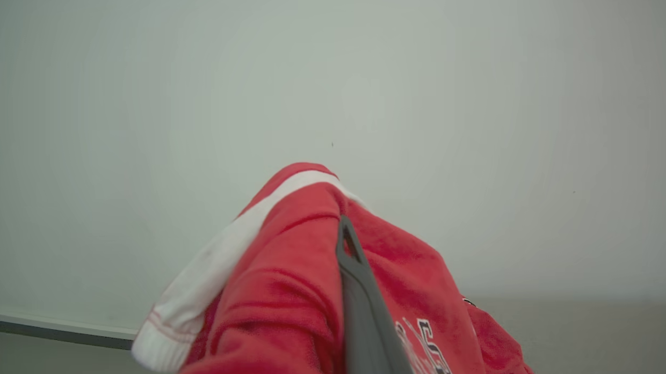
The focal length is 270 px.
The distance between the lens and the spot at [323, 77] is 0.518m.
The spot at [301, 12] sits 0.493m from the camera.
From the lens, the spot at [373, 172] is about 0.558m away.
Between the spot at [552, 342] and the spot at [460, 55], the lens is nearest to the spot at [460, 55].
The depth of the spot at [405, 64] is 0.512m.
